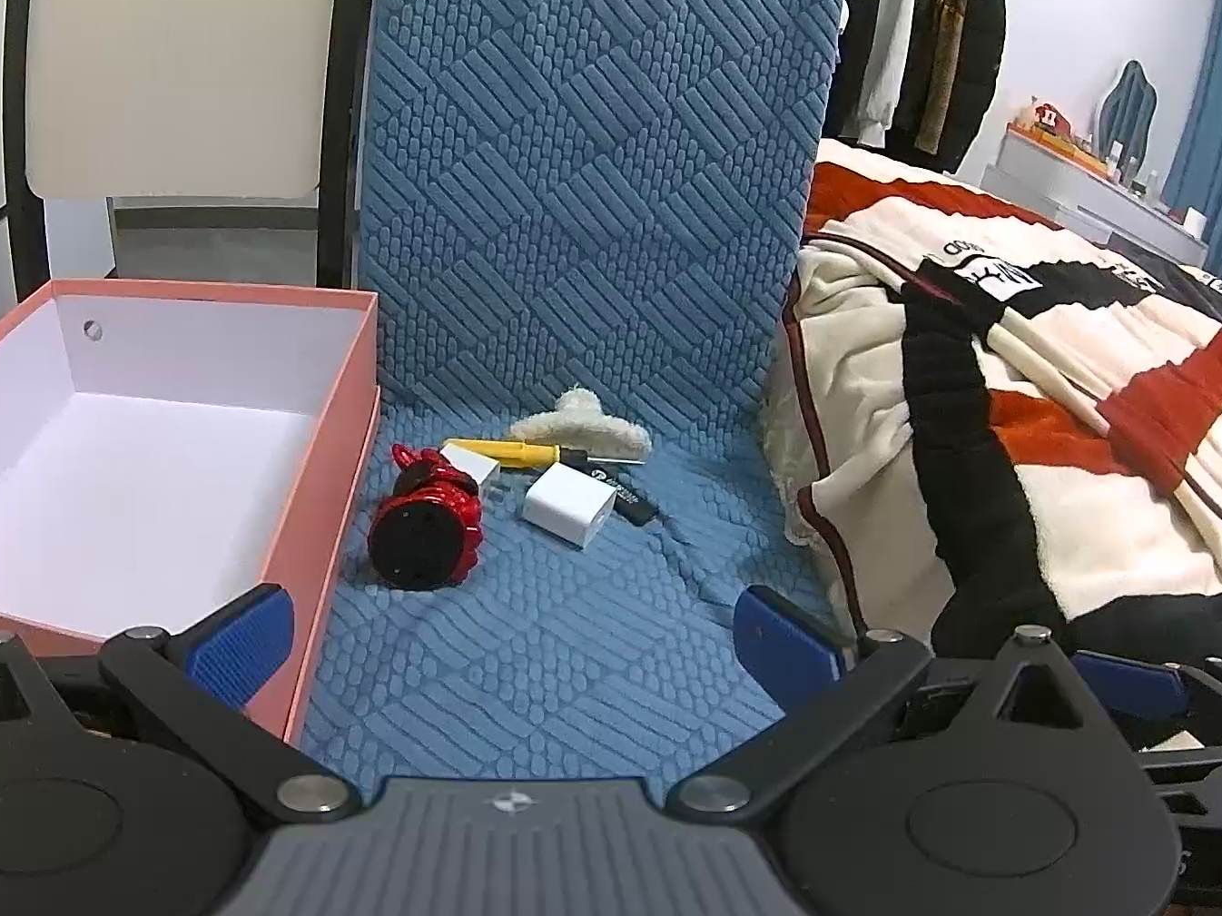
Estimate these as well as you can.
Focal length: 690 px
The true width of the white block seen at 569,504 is 5.7 cm.
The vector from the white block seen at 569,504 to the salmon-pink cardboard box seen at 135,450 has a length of 35.0 cm.
